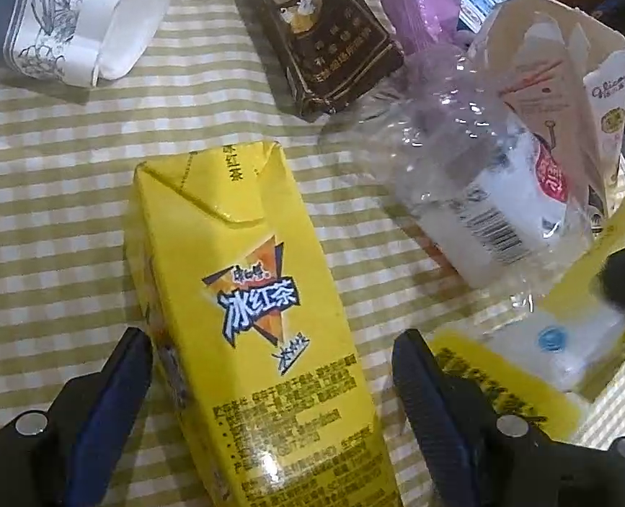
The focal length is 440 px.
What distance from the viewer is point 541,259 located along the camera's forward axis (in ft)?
0.553

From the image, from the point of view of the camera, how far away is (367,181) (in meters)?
0.185

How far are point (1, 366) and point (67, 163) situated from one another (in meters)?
0.070

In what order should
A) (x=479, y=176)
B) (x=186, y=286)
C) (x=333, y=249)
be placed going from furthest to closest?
(x=333, y=249) → (x=479, y=176) → (x=186, y=286)

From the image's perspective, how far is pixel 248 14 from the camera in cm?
18.1

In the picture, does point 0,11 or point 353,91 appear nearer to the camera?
point 0,11

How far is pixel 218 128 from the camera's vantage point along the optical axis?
6.27 inches

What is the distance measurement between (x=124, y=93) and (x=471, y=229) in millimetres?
141

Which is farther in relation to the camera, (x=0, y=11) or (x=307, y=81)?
(x=307, y=81)

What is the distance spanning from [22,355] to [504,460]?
128 millimetres

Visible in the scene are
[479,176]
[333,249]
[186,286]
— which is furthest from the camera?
[333,249]

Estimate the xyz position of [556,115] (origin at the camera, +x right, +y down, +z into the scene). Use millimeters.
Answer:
(103, -55, 158)

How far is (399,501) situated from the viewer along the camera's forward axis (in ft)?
0.298

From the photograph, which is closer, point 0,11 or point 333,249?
point 0,11

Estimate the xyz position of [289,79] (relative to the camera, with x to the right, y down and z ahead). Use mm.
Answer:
(-9, -73, 177)

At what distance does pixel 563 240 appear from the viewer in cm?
16.7

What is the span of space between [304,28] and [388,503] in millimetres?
181

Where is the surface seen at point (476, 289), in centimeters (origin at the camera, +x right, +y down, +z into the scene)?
(7.5, 1.7, 19.3)

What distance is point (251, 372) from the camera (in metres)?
0.084

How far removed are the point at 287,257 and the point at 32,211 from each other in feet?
0.292

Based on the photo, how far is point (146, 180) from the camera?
85 mm

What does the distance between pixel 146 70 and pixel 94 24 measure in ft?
0.159

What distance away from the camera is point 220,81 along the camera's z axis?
16.5 centimetres
